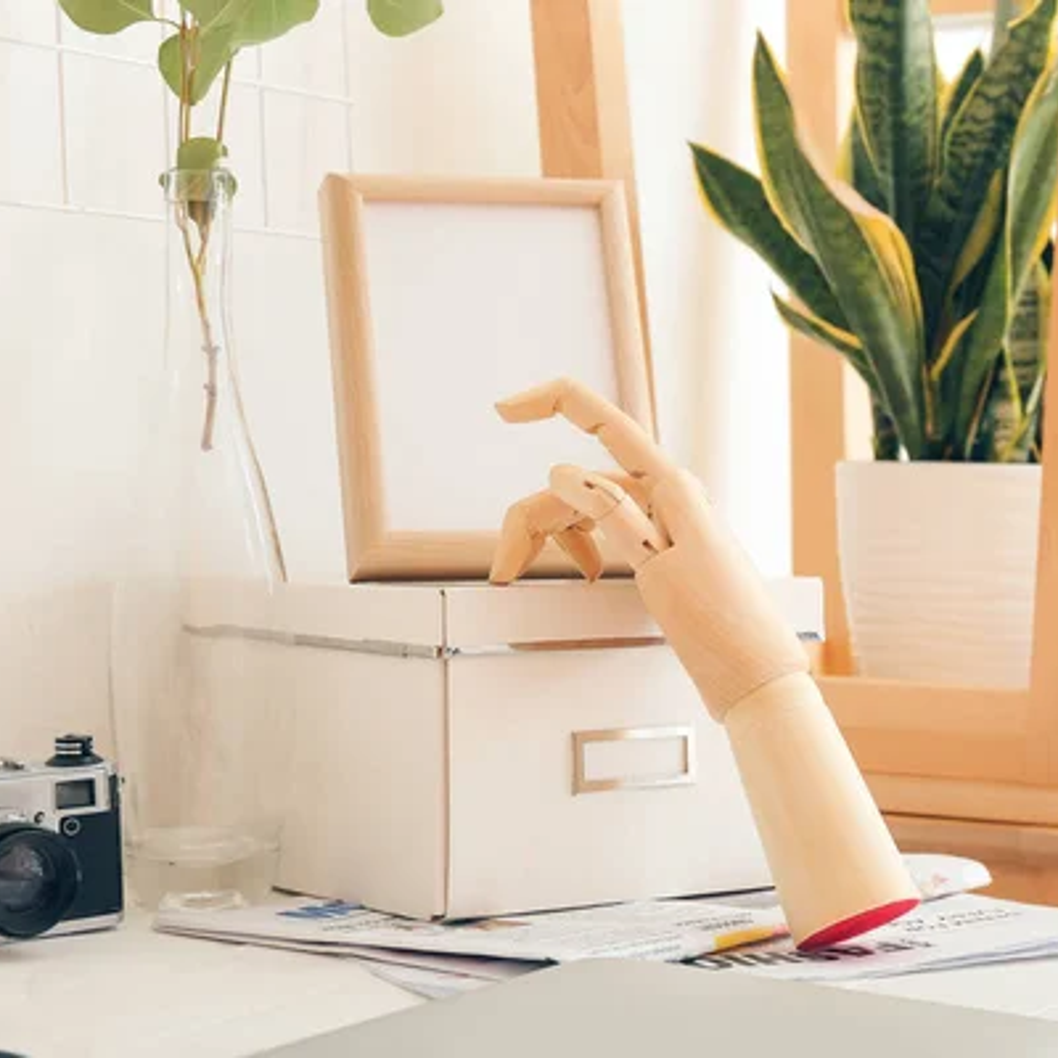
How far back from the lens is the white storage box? Its depth is about 4.1 ft.
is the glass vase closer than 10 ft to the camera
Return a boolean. true
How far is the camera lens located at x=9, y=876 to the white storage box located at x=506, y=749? Close to 0.7 ft.
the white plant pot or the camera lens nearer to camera Closer: the camera lens
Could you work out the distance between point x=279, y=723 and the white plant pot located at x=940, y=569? Just about 1.8 ft.
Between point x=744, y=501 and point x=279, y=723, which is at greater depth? Point x=744, y=501 is deeper.
